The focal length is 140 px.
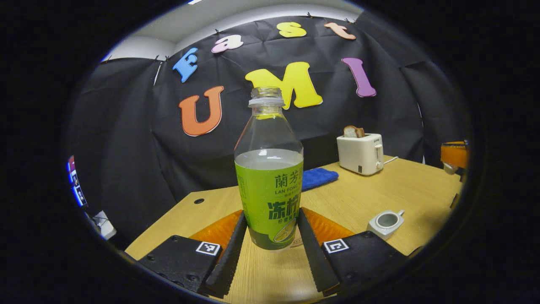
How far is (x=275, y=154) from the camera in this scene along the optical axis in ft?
0.301

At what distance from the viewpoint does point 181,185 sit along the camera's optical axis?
2.226ft

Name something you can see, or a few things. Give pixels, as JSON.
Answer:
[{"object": "uncapped water bottle", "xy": [269, 177]}, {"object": "open teapot", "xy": [386, 223]}]

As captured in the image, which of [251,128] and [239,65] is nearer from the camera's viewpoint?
[251,128]

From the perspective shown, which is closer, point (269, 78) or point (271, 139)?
point (271, 139)

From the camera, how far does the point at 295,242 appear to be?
0.212 m

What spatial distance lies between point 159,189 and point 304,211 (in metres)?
0.878

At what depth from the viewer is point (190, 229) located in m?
0.300

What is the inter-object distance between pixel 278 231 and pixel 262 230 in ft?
0.049

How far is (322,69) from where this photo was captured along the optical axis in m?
0.562

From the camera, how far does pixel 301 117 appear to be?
605 mm

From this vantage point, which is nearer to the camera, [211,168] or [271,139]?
[271,139]

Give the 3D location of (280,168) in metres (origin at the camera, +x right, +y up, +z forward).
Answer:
(0.007, -0.010, 0.090)

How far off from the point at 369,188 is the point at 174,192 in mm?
1000

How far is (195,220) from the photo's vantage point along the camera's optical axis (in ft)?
1.156

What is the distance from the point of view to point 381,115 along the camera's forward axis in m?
0.555

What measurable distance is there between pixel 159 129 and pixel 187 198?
0.521 meters

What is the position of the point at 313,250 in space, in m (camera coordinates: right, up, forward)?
(0.028, -0.072, 0.065)
